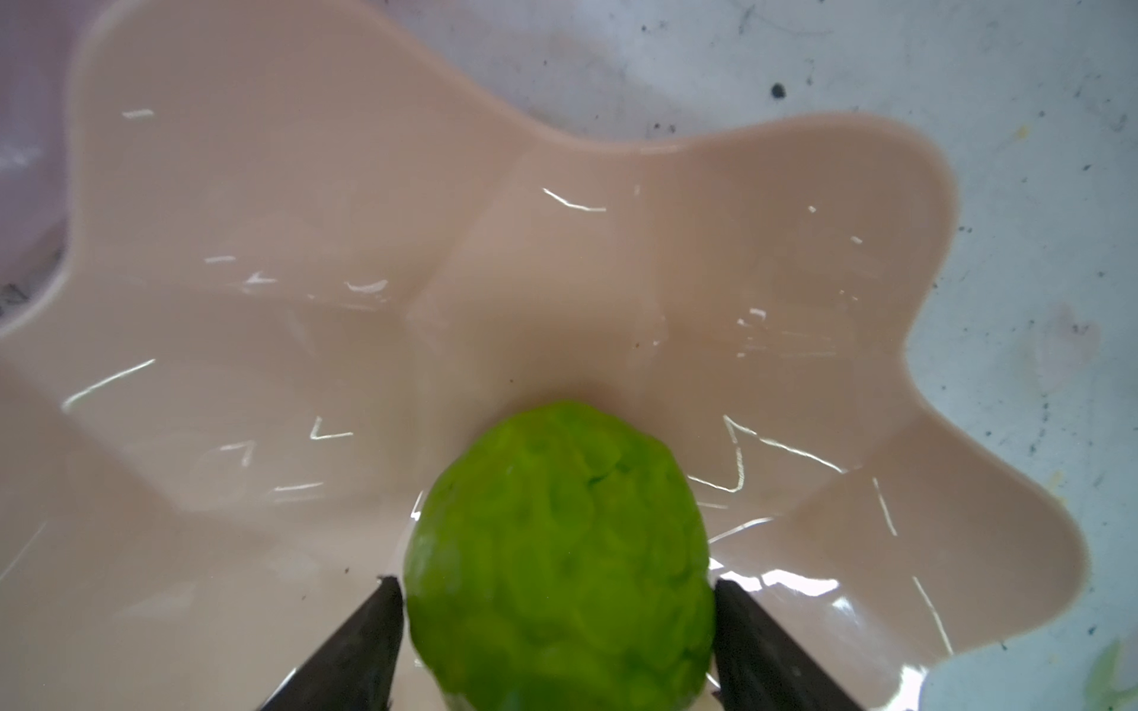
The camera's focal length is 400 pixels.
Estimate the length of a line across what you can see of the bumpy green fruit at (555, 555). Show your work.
True size ≈ 6.5 cm
Edges: (406, 555), (708, 555)
Apparent size = 708 − 406 = 302 px
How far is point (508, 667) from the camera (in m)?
0.066
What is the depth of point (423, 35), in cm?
10.0
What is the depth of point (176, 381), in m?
0.081
